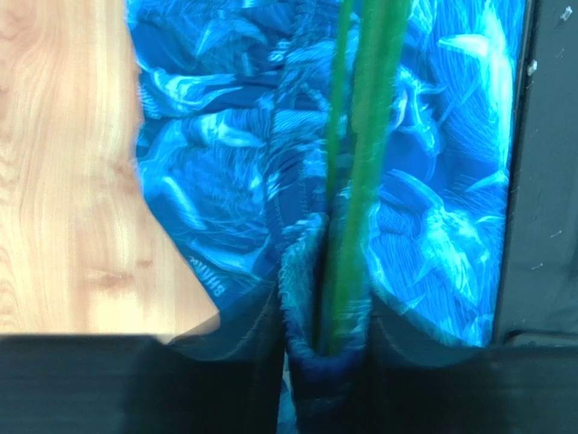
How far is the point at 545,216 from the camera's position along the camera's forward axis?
28.6cm

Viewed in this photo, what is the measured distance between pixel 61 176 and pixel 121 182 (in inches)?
1.96

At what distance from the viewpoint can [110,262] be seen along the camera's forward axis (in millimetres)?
333

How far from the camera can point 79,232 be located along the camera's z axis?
0.333 metres

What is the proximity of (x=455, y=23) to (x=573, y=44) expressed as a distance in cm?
10.8

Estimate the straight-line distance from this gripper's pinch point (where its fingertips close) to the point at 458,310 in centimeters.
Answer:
18.3

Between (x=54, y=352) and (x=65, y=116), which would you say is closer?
(x=54, y=352)

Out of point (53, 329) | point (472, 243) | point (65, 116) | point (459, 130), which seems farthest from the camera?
point (53, 329)

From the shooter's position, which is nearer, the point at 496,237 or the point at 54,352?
the point at 54,352

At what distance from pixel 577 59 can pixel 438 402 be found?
0.327 m

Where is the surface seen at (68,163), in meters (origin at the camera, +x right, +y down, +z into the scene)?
(-0.174, -0.043, 0.327)

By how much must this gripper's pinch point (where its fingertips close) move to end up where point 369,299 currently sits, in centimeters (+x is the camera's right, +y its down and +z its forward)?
(0.9, 0.2, -4.4)

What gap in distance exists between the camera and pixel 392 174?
27.3 centimetres

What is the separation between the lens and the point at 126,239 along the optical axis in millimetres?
329

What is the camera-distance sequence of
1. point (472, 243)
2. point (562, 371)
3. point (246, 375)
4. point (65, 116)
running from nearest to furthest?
point (562, 371) < point (246, 375) < point (472, 243) < point (65, 116)

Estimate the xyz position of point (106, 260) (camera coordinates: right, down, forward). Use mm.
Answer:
(-148, 36, 333)

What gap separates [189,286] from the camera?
1.074ft

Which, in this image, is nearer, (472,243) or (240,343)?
(240,343)

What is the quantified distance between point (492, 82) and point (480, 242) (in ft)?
0.373

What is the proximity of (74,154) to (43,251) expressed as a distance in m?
0.086

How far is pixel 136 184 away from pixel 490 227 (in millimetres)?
276

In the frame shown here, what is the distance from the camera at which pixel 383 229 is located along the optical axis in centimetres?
26.8

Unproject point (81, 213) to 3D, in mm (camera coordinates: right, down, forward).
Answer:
(-167, -3, 330)

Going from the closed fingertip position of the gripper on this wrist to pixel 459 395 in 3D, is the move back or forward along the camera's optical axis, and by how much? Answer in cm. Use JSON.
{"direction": "back", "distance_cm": 11.0}

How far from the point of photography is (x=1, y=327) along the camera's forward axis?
35.1cm

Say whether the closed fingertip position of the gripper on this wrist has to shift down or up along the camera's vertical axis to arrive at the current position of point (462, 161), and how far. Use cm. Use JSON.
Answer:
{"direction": "up", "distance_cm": 5.9}

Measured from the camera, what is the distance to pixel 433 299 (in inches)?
10.78
